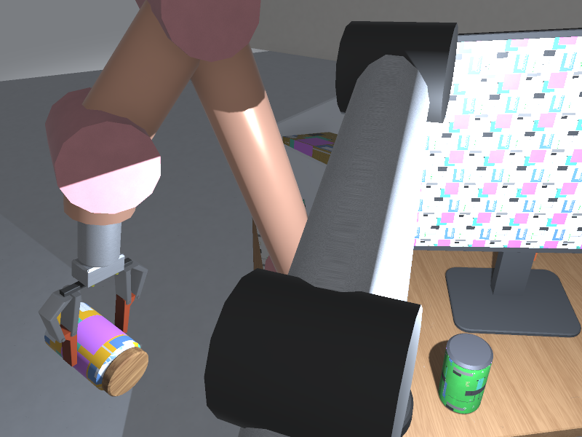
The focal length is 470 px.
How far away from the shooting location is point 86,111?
43.9 cm

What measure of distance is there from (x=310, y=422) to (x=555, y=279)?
863 mm

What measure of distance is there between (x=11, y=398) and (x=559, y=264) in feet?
6.646

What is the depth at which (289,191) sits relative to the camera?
598 millimetres

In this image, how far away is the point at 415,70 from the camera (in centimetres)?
44.1

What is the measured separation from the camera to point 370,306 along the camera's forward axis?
26.3 cm

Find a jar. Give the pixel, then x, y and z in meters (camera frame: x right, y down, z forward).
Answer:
(105, 353), at (-0.230, 0.167, 0.578)

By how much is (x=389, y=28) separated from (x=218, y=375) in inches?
14.51

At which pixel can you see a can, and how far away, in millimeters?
[465, 372], 674 millimeters

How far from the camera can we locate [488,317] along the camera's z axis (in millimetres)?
874

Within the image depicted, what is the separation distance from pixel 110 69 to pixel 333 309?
325mm

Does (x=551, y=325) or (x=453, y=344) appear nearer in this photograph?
(x=453, y=344)

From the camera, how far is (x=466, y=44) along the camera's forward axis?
633 mm

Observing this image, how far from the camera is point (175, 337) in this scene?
6.785 feet

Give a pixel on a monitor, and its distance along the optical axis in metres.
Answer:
(508, 179), 0.748 metres

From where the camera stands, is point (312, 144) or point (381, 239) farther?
point (312, 144)

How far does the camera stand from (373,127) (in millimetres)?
382

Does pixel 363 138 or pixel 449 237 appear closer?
pixel 363 138

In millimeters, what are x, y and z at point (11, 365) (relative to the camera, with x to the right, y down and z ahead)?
(-1215, 637, 2023)

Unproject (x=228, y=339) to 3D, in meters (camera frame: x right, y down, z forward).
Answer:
(-0.036, 0.068, 0.263)
